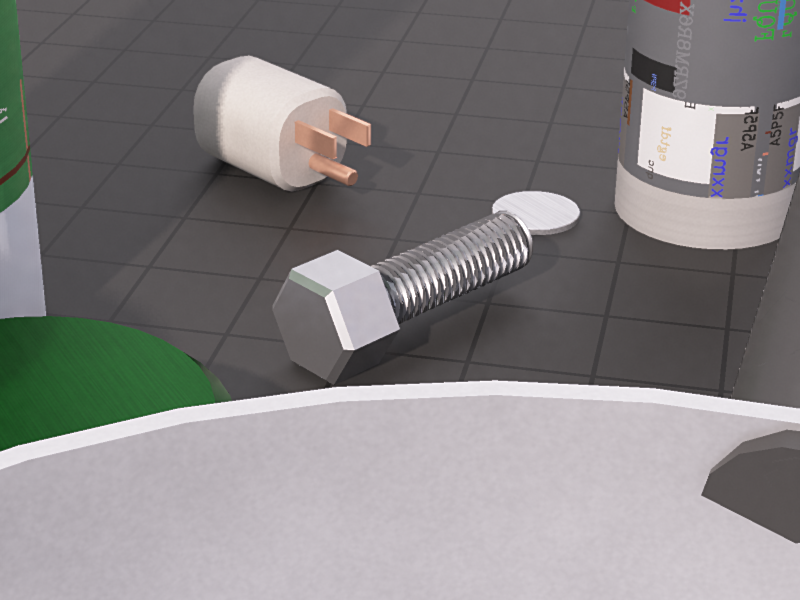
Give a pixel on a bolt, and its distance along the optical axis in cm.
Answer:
(368, 304), 41.1 cm

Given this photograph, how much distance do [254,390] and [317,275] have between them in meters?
0.031

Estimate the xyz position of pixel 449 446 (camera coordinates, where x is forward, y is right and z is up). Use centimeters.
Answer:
(19.7, 0.5, -1.6)

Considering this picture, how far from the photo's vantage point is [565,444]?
19.7 centimetres

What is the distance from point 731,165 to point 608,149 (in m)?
0.074

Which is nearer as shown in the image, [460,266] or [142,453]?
[142,453]

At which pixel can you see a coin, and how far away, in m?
(540, 211), 0.495 m

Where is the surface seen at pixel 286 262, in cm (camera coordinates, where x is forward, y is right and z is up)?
(47.1, -3.0, 1.0)

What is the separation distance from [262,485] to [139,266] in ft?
0.919

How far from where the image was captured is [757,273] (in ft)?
1.536

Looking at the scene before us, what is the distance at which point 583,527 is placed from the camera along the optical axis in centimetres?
20.1

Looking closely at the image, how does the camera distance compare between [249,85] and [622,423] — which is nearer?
[622,423]

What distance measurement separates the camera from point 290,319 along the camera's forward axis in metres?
0.418

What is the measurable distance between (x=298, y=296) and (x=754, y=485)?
0.751 feet

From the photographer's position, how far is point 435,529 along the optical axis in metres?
0.202

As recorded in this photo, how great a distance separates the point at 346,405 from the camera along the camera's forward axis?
0.193 meters

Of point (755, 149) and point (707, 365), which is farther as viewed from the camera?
point (755, 149)

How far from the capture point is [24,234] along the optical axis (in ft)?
1.369

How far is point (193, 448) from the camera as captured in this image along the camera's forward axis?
0.626ft
